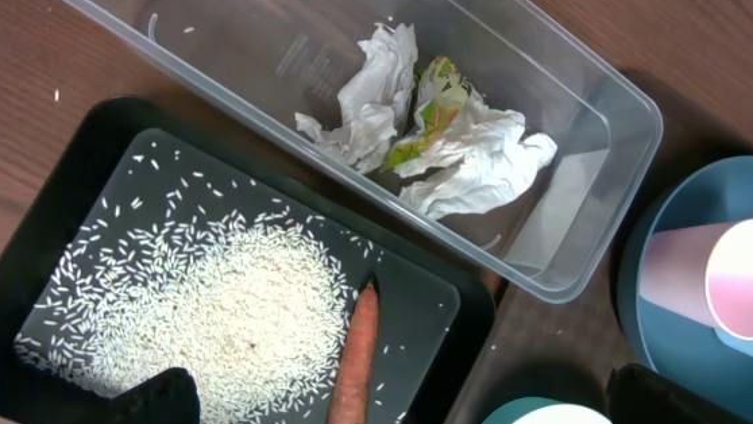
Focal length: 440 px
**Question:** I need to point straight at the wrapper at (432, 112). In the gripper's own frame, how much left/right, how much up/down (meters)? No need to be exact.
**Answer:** 0.02 meters right; 0.02 meters up

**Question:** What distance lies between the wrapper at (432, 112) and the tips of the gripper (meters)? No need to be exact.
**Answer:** 0.20 meters

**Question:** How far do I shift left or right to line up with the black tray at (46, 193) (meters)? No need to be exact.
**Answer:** 0.19 meters left

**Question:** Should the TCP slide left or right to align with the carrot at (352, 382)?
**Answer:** left

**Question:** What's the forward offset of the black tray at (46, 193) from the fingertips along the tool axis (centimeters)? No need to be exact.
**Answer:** 15 centimeters

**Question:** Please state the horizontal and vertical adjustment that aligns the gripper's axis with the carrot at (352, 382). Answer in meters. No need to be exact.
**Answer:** 0.03 meters left; 0.14 meters down

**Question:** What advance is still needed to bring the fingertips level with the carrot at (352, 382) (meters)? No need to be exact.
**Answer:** 0.14 meters

